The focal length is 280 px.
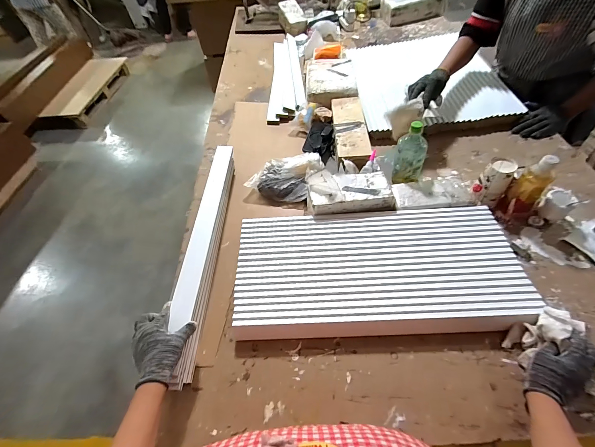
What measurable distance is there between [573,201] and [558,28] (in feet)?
1.879

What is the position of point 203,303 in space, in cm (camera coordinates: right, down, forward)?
(-22.2, 18.8, 65.2)

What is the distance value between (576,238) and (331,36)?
1.505 metres

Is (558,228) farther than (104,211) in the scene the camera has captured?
No

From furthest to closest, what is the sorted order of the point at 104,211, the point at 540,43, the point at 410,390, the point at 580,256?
the point at 104,211 > the point at 540,43 > the point at 580,256 > the point at 410,390

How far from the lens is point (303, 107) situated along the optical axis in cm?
113.1

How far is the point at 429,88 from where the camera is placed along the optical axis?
0.913m

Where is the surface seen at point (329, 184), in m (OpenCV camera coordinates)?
(0.087, -0.107, 0.749)

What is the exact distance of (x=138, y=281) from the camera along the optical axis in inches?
78.78

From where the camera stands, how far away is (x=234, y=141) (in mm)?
1069

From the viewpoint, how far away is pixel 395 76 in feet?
3.747

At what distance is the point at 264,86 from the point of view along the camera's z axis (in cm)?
132.6

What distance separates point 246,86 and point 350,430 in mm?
1396

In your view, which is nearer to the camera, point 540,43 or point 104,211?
point 540,43

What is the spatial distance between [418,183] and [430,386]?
51.2 centimetres

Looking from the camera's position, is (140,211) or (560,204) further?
(140,211)

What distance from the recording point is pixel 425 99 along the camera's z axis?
917mm

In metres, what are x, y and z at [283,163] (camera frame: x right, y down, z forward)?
(-0.046, -0.194, 0.883)

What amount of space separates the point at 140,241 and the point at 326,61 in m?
1.737

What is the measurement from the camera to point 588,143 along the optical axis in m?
1.873

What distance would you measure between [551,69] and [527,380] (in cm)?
100.1

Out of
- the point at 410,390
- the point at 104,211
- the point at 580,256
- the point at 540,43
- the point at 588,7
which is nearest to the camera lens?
the point at 410,390

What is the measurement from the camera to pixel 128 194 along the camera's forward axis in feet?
7.085
